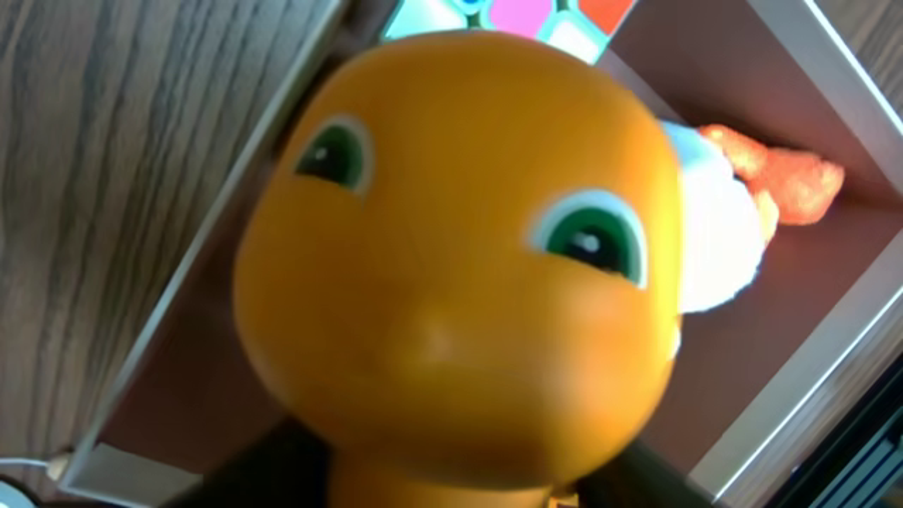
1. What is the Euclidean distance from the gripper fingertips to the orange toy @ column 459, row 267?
47 mm
